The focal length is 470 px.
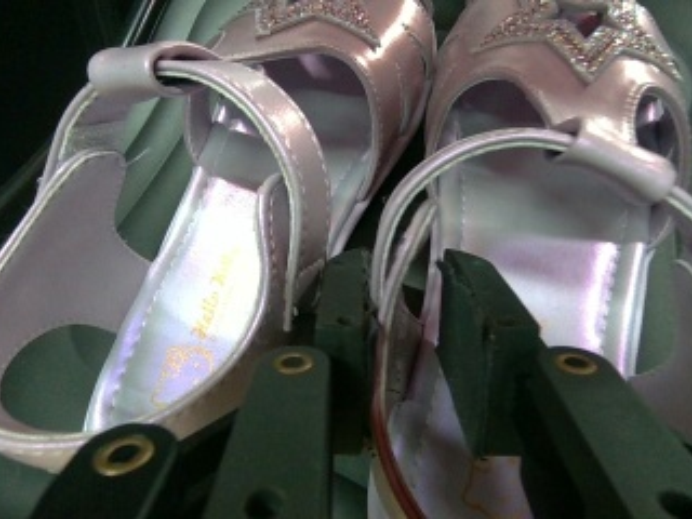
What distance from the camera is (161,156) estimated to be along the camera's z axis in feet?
0.58

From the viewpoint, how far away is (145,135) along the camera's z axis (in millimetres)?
181

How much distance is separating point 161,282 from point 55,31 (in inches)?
51.64

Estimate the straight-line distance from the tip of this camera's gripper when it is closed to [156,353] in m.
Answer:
0.07

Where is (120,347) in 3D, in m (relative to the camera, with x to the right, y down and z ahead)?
(-0.063, 0.024, 0.133)

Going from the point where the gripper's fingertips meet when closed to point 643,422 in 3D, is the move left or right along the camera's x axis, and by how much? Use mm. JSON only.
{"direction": "right", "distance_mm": 23}

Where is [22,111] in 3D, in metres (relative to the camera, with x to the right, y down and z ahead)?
(-0.793, -0.364, 1.179)

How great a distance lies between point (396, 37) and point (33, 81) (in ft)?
4.39

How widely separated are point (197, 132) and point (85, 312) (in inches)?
2.47

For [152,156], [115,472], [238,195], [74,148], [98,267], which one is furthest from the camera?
[152,156]

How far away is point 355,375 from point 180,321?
7.5 centimetres

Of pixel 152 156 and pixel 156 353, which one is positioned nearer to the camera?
pixel 156 353

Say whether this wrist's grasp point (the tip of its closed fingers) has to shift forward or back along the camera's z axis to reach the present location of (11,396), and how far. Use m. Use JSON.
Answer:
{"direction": "forward", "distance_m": 0.030}

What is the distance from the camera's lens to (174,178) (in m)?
0.17

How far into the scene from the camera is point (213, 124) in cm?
15.2

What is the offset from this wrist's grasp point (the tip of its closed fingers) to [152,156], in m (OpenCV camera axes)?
(-0.085, -0.045, 0.066)

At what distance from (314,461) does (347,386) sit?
0.079 ft

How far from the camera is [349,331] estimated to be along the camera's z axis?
76 mm

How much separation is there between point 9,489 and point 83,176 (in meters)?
0.09

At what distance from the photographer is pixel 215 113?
0.497 ft

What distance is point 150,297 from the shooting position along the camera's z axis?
13.7 centimetres

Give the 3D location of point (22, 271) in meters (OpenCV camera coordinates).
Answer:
(-0.067, 0.003, 0.100)

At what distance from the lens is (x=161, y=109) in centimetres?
18.5

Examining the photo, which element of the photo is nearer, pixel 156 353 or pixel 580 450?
pixel 580 450

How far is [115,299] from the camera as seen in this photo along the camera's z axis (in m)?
0.13

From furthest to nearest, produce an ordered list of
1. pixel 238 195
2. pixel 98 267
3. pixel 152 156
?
pixel 152 156 → pixel 238 195 → pixel 98 267
